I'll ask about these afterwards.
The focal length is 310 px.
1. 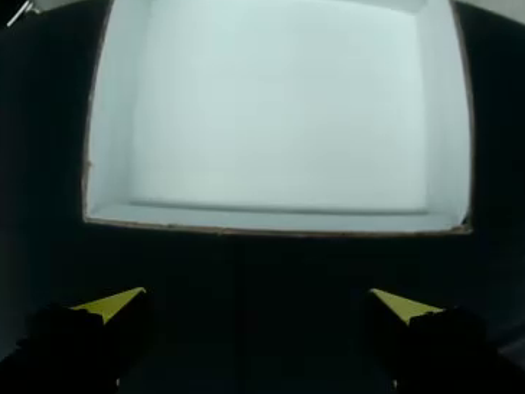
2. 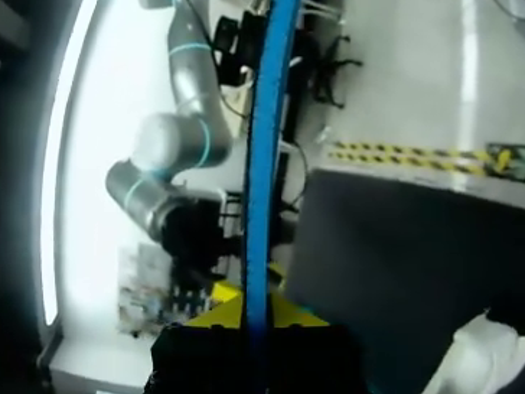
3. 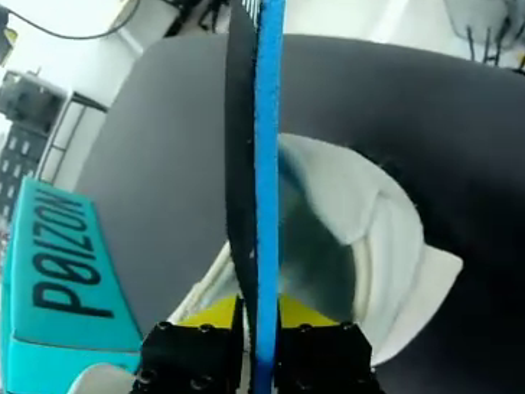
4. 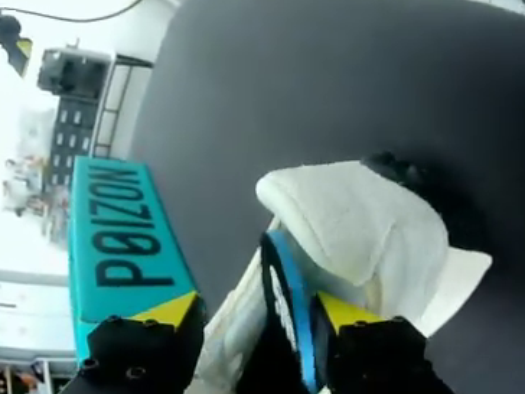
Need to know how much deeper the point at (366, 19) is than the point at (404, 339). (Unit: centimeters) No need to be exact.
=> Roughly 12 cm
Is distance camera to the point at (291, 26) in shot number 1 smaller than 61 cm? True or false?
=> True
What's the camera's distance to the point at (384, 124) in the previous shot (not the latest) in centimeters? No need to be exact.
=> Roughly 20 cm
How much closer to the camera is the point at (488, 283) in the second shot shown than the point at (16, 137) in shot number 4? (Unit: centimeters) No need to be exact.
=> 196 cm
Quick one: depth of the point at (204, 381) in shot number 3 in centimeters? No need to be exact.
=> Roughly 7 cm
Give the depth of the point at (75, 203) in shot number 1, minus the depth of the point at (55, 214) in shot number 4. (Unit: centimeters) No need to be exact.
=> -242 cm
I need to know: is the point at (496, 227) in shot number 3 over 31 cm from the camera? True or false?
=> False
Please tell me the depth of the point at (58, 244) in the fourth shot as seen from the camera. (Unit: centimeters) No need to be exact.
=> Roughly 299 cm
